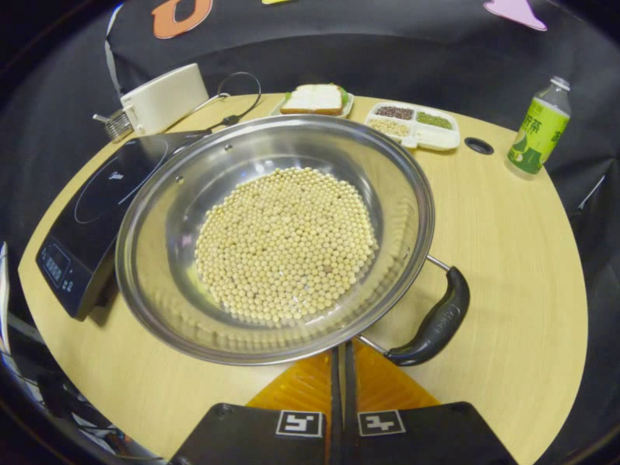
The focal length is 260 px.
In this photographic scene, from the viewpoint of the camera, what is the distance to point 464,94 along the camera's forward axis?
1.489 feet

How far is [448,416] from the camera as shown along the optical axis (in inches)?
2.01

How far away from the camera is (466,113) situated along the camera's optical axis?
49.7cm

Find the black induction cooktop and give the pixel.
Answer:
[95, 210]

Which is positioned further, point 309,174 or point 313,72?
point 313,72

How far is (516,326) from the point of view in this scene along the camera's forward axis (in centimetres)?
16.1

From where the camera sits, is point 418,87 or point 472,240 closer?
point 472,240

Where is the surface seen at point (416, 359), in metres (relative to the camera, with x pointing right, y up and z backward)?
(0.063, -0.088, -0.124)

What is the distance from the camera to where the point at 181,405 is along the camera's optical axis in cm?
15.5

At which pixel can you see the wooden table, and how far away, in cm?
(507, 272), 19.9 cm

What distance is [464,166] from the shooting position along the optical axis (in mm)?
309

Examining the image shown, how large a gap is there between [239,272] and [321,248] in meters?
0.077

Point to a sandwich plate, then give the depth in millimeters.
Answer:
(314, 99), 405 millimeters

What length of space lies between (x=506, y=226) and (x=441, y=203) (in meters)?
0.092

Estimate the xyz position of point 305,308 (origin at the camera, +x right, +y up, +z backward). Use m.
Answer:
(-0.005, -0.066, -0.186)

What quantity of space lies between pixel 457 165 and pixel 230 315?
1.191 feet

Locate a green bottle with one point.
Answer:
[538,136]

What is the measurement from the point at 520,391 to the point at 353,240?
0.235 metres

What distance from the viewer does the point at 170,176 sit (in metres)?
0.232

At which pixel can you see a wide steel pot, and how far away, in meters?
[165, 272], 0.197 meters

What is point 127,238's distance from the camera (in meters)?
0.186
